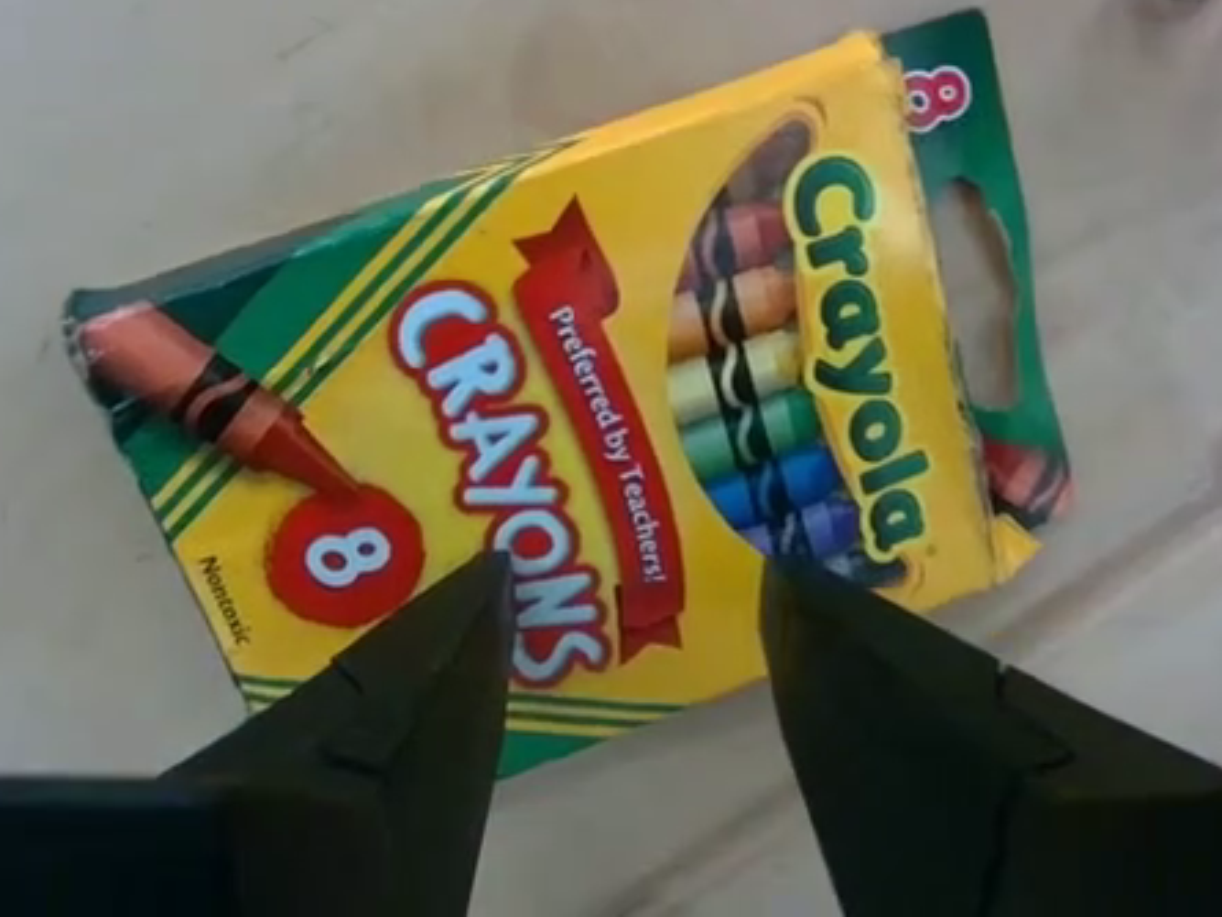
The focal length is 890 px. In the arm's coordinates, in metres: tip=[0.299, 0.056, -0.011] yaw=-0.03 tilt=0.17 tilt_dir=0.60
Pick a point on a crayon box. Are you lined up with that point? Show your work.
Crayon box: at (580, 399)
Going straight down, the gripper lands at: (642, 585)
Gap right in the image ~ -0.008 m
Gap up in the image ~ 0.024 m
Image right, in the arm's axes = (cos(yaw), sin(yaw)) = (cos(-0.03), sin(-0.03)) = (1.000, -0.030)
Image up, in the arm's axes = (-sin(yaw), cos(yaw)) = (0.030, 1.000)
Move = gap right * image right + gap up * image up = -0.008 * (1.000, -0.030) + 0.024 * (0.030, 1.000) = (-0.007, 0.024) m
Goal = tip + move = (0.299, 0.056) + (-0.007, 0.024) = (0.292, 0.080) m
Length of the move = sqrt((-0.007)**2 + 0.024**2) = 0.025 m
Lined up (within 0.02 m)? 0.025 >= 0.02, so no
